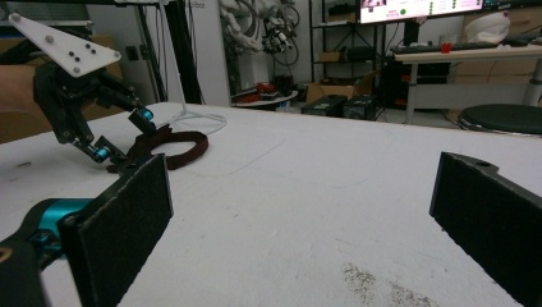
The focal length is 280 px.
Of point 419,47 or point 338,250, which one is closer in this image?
point 338,250

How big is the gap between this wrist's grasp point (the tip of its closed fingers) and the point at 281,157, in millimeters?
216

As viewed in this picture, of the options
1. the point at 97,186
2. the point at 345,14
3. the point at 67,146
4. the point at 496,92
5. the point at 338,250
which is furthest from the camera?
the point at 345,14

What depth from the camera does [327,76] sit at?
3.12 m

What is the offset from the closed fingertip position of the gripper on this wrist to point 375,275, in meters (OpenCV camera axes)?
(0.053, 0.065, 0.050)

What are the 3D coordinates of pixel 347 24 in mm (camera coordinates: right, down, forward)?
(738, -1236, 2670)

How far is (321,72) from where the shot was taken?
312.9 centimetres

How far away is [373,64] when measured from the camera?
9.222 ft

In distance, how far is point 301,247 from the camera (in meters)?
0.19

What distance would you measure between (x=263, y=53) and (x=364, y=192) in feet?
8.84

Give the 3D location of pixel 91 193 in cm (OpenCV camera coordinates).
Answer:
(-18.7, 4.3, 28.8)

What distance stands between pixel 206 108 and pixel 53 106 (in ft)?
1.07

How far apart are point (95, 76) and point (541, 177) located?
0.48m

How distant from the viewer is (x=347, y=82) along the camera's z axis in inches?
101.48

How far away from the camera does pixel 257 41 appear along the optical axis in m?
2.57

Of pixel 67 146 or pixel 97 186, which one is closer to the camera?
pixel 97 186

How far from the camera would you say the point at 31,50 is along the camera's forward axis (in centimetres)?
29.6

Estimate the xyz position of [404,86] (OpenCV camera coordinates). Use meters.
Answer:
(1.270, -0.632, 2.622)

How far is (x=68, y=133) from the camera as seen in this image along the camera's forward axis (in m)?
0.31

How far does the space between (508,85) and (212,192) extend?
1.84 metres

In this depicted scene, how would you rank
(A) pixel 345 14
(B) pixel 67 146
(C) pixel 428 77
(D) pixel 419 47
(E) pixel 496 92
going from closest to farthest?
(B) pixel 67 146 < (D) pixel 419 47 < (E) pixel 496 92 < (C) pixel 428 77 < (A) pixel 345 14

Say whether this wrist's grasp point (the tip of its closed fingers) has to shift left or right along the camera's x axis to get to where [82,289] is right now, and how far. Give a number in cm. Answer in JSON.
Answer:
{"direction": "left", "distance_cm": 4.8}

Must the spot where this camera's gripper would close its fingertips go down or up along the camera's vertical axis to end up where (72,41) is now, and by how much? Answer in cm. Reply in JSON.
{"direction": "up", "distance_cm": 12.5}

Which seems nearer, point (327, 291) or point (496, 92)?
point (327, 291)

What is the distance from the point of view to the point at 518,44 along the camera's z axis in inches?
48.83

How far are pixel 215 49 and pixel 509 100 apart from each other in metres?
1.81

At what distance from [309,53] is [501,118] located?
7.815 ft
